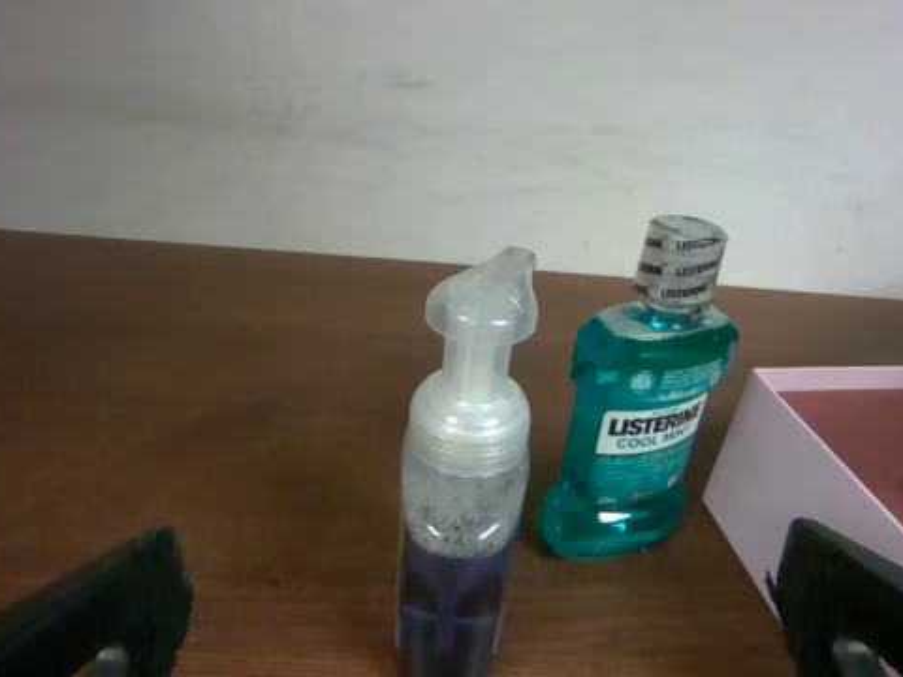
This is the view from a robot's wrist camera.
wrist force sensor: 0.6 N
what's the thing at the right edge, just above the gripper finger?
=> an open pink and white box
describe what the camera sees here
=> A clear pump bottle with dark liquid and a teal Listerine bottle stand on a brown wooden surface beside an open pinkish box, with a pale wall behind and two black gripper fingers at the bottom corners.
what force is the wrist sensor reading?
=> The wrist force sensor reads 0.6 N.
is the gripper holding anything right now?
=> no, nothing in its grip
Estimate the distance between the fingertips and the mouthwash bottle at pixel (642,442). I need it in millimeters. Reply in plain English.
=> My estimate: 190 mm.
